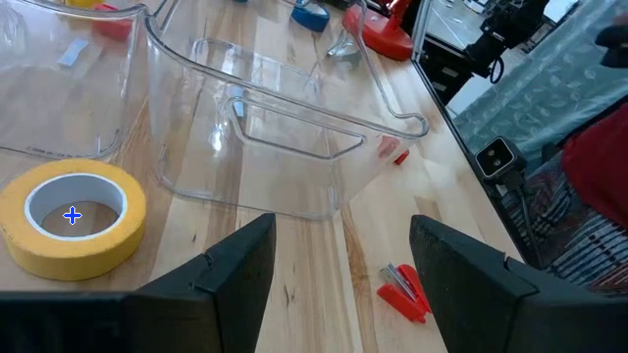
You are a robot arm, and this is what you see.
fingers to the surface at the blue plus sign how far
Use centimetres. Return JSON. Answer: {"answer_cm": 17.2}
